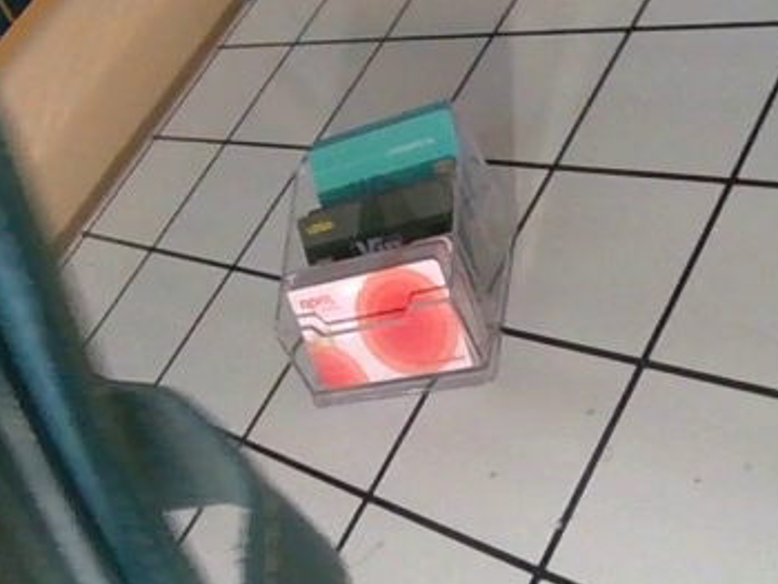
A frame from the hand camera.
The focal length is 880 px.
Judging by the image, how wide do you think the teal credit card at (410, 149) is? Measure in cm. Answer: About 3.3 cm
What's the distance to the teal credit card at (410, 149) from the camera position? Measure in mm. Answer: About 429 mm
